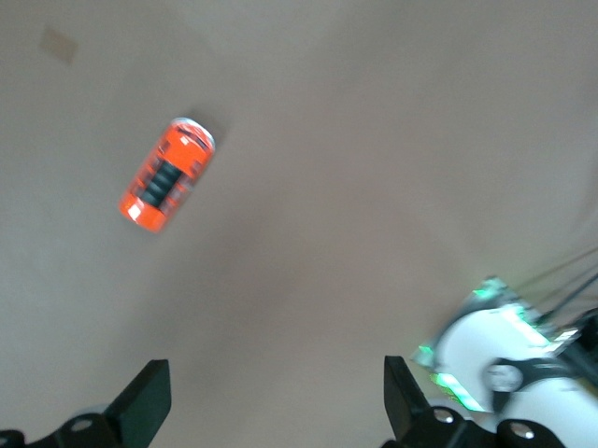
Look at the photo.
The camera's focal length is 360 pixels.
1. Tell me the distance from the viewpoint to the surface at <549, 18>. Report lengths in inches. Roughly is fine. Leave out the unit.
18
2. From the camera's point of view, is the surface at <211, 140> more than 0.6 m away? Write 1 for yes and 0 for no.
0
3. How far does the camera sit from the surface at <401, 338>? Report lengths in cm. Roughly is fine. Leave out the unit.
59
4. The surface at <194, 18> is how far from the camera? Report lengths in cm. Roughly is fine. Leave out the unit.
37
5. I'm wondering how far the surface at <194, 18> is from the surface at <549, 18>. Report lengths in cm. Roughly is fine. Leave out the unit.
43
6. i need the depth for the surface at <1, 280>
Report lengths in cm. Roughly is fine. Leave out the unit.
42
